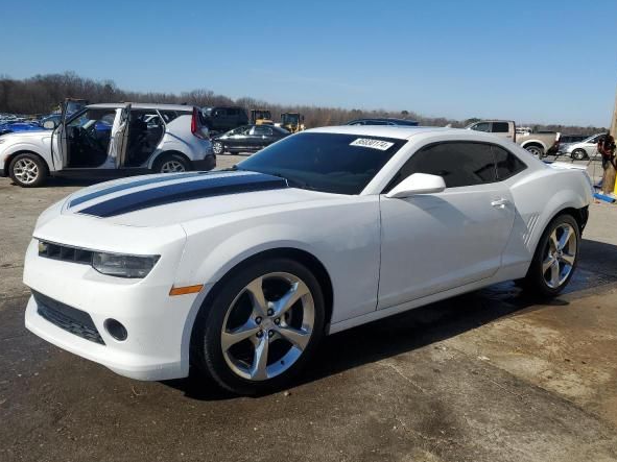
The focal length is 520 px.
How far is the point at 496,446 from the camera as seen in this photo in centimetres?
241

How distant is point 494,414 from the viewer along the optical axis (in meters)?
2.69

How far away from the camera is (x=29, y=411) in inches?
102

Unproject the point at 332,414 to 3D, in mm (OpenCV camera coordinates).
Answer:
(122, 928, 2632)

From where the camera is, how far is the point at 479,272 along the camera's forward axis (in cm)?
379

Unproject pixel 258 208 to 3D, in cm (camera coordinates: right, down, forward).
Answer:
(-26, -12, 273)

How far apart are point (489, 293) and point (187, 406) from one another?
3117mm

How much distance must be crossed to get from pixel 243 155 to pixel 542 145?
15.0 metres

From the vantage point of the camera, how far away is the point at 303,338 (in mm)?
2870

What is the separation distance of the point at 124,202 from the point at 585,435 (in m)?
2.63

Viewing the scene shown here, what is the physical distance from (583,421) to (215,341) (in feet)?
6.27

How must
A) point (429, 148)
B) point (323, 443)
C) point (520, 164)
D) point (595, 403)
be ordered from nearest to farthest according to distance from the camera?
1. point (323, 443)
2. point (595, 403)
3. point (429, 148)
4. point (520, 164)

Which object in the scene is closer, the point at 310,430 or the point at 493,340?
the point at 310,430

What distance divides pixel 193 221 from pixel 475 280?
2240 millimetres

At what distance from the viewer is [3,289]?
14.4ft

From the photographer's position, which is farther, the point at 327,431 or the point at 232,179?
the point at 232,179

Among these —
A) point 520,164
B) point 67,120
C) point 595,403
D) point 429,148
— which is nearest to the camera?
point 595,403

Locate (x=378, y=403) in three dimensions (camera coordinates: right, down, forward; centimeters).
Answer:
(37, 91, 275)

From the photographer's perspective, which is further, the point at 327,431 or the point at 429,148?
the point at 429,148

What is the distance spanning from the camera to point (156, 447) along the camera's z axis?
2321 mm

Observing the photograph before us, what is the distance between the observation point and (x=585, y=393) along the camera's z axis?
296 cm

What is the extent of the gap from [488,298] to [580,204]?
118cm

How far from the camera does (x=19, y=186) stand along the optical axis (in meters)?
10.5
